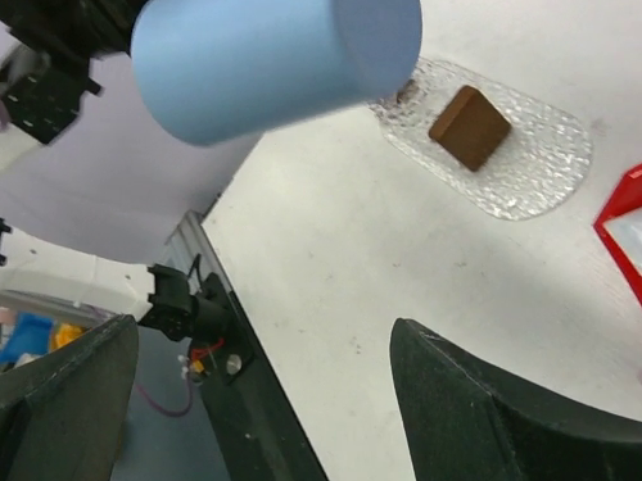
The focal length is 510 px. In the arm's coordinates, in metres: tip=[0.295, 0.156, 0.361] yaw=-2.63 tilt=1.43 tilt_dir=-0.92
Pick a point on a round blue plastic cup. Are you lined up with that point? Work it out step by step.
Round blue plastic cup: at (265, 48)
Spot straight below the gripper: (615, 455)
Error right in the image ≈ 0.003 m
Error up in the image ≈ 0.120 m
Image right, in the arm's axes = (cos(yaw), sin(yaw)) = (cos(-2.63), sin(-2.63)) = (-0.872, -0.490)
Image up, in the arm's axes = (-sin(yaw), cos(yaw)) = (0.490, -0.872)
Move = error right × image right + error up × image up = 0.003 × (-0.872, -0.490) + 0.120 × (0.490, -0.872) = (0.056, -0.106) m
Goal = tip + move = (0.295, 0.156) + (0.056, -0.106) = (0.351, 0.050) m
Distance to move = √(0.056² + (-0.106)²) = 0.120 m
Lined up (within 0.02 m)? 0.120 ≥ 0.02, so no
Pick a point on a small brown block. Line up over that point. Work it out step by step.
Small brown block: at (470, 128)
Spot straight below the gripper: (615, 455)
Error right in the image ≈ -0.024 m
Error up in the image ≈ 0.303 m
Image right, in the arm's axes = (cos(yaw), sin(yaw)) = (cos(-2.63), sin(-2.63)) = (-0.872, -0.490)
Image up, in the arm's axes = (-sin(yaw), cos(yaw)) = (0.490, -0.872)
Move = error right × image right + error up × image up = -0.024 × (-0.872, -0.490) + 0.303 × (0.490, -0.872) = (0.169, -0.252) m
Goal = tip + move = (0.295, 0.156) + (0.169, -0.252) = (0.464, -0.096) m
Distance to move = √(0.169² + (-0.252)²) = 0.303 m
Lined up before the move (within 0.02 m)? 0.303 ≥ 0.02, so no
